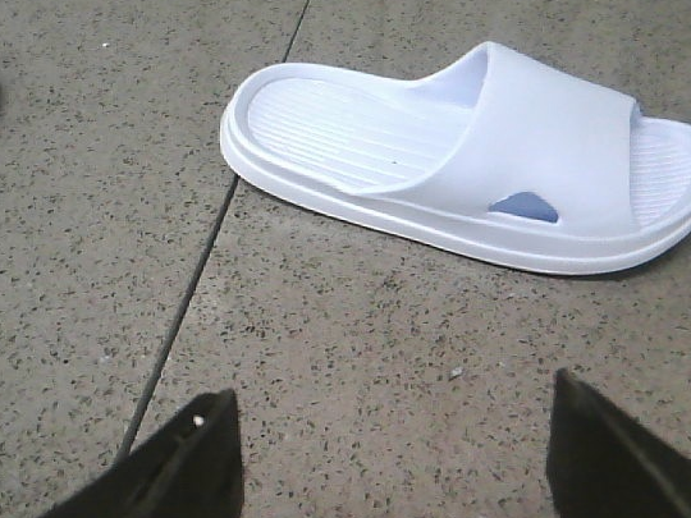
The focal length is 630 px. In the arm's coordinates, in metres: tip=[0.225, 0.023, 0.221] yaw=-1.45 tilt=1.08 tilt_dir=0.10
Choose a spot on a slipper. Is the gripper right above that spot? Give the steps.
Slipper: at (499, 159)
Where the gripper would land: below the image
Error right in the image: about 0.050 m
Error up in the image: about 0.160 m
Image right, in the arm's axes = (cos(yaw), sin(yaw)) = (cos(-1.45), sin(-1.45)) = (0.121, -0.993)
Image up, in the arm's axes = (-sin(yaw), cos(yaw)) = (0.993, 0.121)
Move = error right * image right + error up * image up = 0.050 * (0.121, -0.993) + 0.160 * (0.993, 0.121) = (0.165, -0.030) m
Target = tip + move = (0.225, 0.023) + (0.165, -0.030) = (0.390, -0.007) m
Distance to move = sqrt(0.165^2 + (-0.030)^2) = 0.168 m
Lined up (within 0.02 m)? 0.168 >= 0.02, so no
